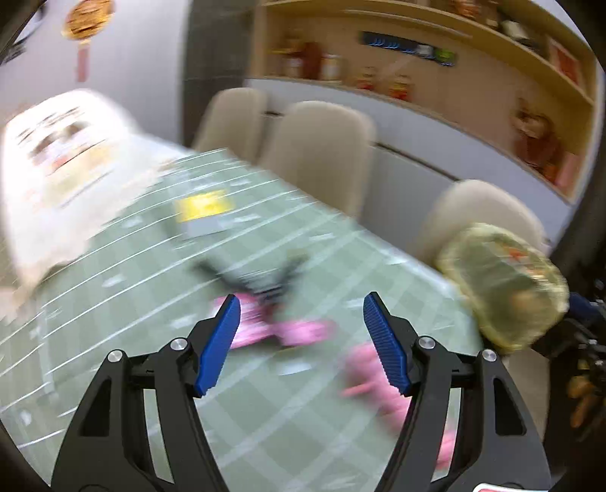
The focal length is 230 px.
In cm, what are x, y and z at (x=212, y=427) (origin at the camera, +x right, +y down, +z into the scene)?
(-6.5, 13.7, 12.1)

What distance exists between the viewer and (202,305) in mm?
204

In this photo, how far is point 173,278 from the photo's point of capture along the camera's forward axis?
22.0 cm

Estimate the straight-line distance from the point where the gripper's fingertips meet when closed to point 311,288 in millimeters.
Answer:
113

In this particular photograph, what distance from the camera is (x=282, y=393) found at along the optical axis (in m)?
0.154

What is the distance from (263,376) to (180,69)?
2.075 metres

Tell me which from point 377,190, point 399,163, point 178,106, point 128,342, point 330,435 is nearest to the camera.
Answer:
point 330,435

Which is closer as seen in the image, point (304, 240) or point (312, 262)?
point (312, 262)

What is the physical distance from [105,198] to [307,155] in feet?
2.333

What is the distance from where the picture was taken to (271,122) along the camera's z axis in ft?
3.485

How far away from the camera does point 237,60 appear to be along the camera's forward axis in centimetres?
102.2

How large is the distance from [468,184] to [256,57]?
47.84 inches

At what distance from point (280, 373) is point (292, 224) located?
0.205 m

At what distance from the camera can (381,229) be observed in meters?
1.022

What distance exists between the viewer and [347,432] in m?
0.131

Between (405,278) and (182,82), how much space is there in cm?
200.5

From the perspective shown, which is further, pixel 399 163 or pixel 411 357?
pixel 399 163

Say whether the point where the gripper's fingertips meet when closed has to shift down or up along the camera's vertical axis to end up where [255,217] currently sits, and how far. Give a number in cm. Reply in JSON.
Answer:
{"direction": "up", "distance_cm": 6.9}

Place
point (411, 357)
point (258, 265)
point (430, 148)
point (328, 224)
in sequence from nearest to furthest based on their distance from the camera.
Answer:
point (411, 357), point (258, 265), point (328, 224), point (430, 148)

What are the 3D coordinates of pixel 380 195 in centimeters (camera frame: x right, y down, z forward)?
(34.6, -20.2, 95.1)

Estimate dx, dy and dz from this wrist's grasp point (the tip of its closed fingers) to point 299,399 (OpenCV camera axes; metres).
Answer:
(-0.001, 0.089, 0.021)

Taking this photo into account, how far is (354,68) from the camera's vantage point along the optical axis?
95.3 cm

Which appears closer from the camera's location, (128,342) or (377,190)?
(128,342)

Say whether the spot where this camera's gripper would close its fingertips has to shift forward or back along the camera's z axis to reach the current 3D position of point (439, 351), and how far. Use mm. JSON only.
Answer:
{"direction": "back", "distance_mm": 68}

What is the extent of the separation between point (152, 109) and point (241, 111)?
992 mm

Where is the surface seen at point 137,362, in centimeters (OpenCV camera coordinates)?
(-6.3, 4.7, 6.4)

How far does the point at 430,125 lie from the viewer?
0.688 metres
